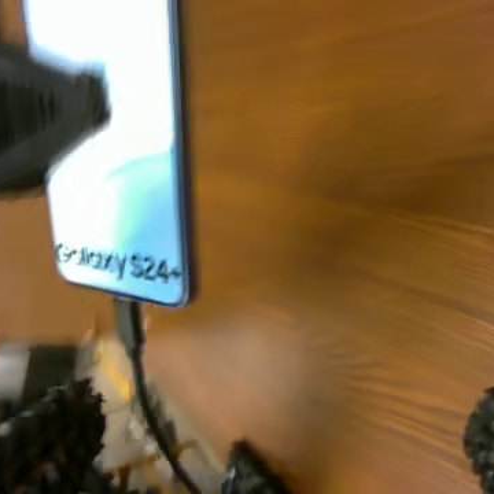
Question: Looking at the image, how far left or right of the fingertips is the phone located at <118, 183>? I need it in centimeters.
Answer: Left: 6.5 cm.

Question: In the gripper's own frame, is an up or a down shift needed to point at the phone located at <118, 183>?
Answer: Up.

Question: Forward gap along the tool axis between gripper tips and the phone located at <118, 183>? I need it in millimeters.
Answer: 83 mm.

